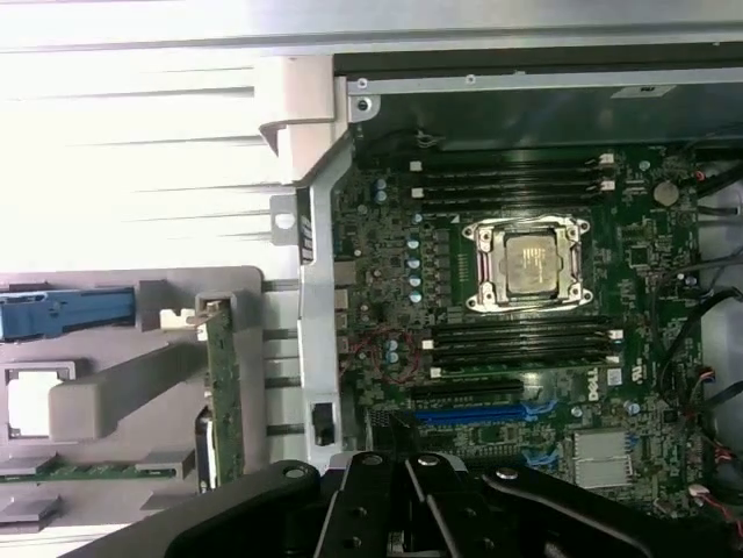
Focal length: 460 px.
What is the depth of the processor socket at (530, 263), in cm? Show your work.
Real span ≈ 8.1 cm
Endpoints: (478, 266), (580, 261)
Span in pixels = √((580 − 478)² + (266 − 261)²) = 102 px
Distance = focal length × real span / span in pixels = 460 × 8.1 / 102 = 36.5 cm
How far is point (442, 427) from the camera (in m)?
0.363
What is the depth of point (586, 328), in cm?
36.2
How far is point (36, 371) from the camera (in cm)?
35.2
